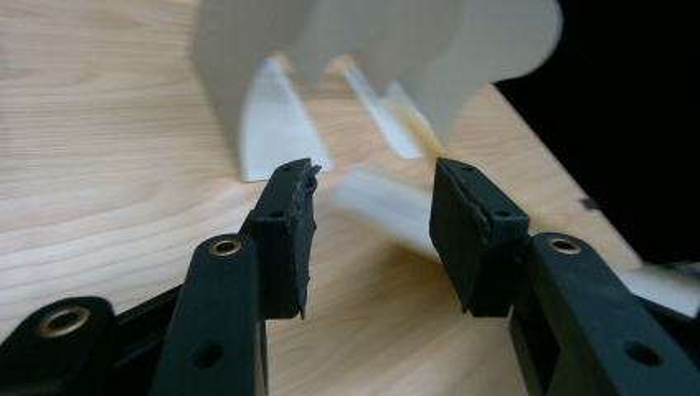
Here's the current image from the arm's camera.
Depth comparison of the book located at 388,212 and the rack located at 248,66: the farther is the book.
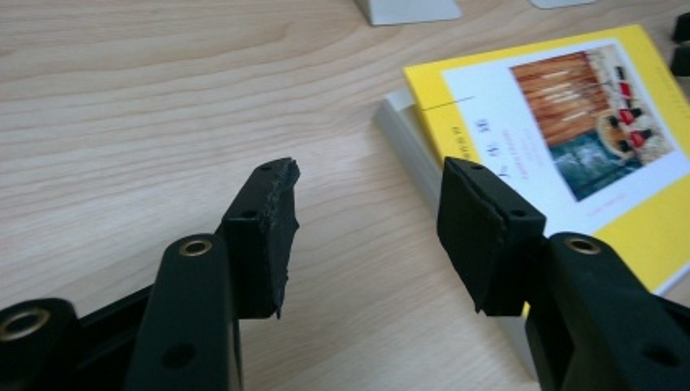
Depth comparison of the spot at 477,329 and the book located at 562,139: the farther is the book located at 562,139.
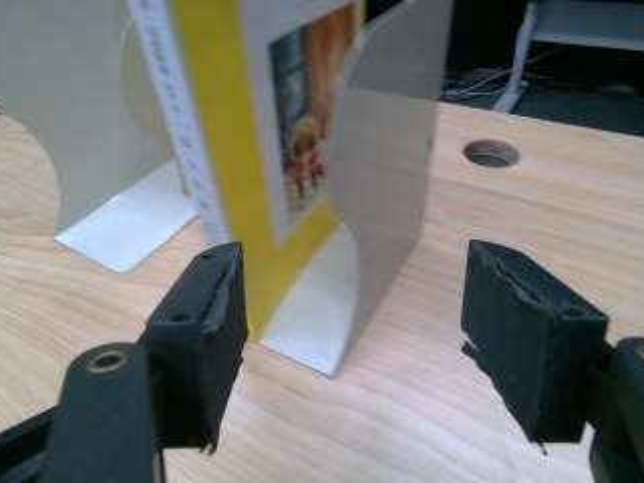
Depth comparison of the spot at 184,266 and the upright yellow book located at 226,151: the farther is the spot at 184,266.
